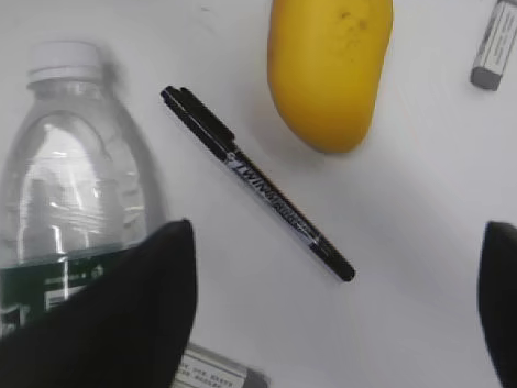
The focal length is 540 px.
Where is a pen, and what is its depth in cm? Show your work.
Location: (257, 183)
Opposite edges: (166, 87), (355, 275)
Span in the image = √((355 − 166)² + (275 − 87)²) = 267 px
Physical span ≈ 13.8 cm
Distance from the camera = focal length × physical span ÷ span in the image = 540 × 13.8 ÷ 267 = 27.9 cm
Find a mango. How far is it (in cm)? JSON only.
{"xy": [330, 31], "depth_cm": 24.8}
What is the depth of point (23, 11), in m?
0.280
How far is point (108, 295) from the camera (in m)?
0.086
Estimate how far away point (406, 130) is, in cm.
30.6
